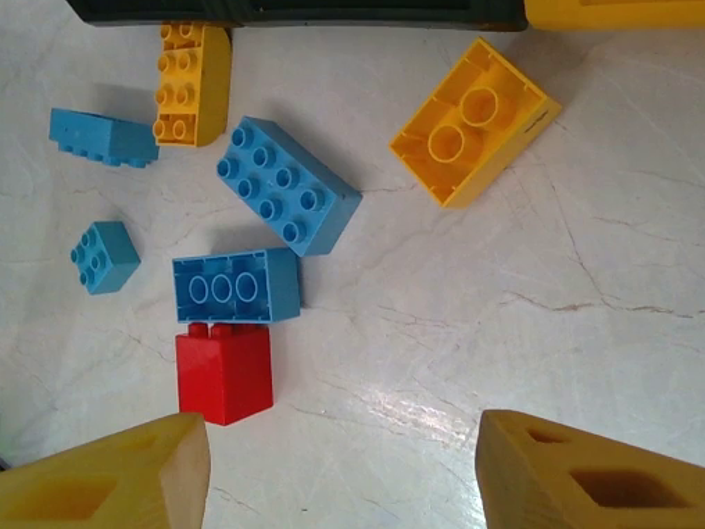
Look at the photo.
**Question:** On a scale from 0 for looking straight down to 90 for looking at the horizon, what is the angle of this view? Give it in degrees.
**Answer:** 34 degrees

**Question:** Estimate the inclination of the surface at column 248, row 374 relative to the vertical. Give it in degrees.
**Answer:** 0 degrees

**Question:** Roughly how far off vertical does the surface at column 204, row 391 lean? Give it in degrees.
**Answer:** 90 degrees

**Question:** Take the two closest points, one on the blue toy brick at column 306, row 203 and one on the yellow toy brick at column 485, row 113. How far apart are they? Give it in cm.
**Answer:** 3.1 centimetres

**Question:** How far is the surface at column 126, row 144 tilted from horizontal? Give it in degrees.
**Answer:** 89 degrees

